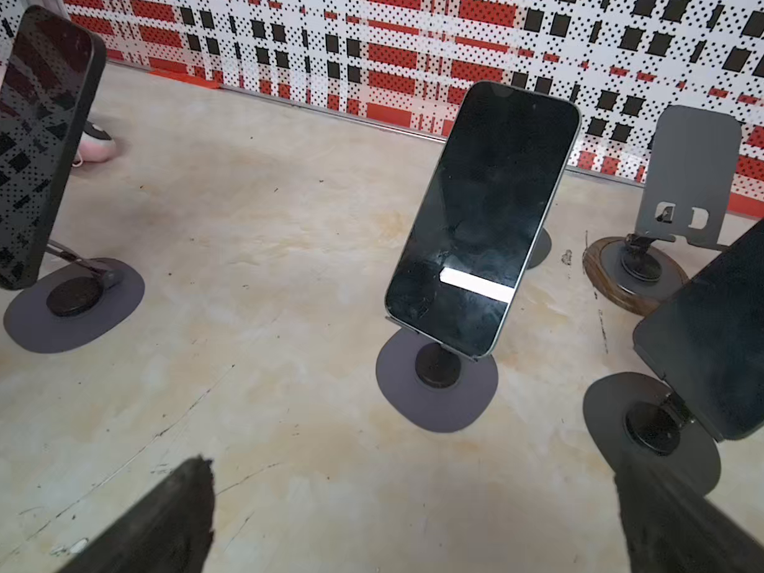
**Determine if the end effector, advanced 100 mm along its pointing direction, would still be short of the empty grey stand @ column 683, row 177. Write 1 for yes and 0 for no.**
1

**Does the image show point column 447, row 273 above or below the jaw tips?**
above

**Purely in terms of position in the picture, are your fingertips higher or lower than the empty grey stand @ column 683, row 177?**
lower

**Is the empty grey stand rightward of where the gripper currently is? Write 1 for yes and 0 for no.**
1

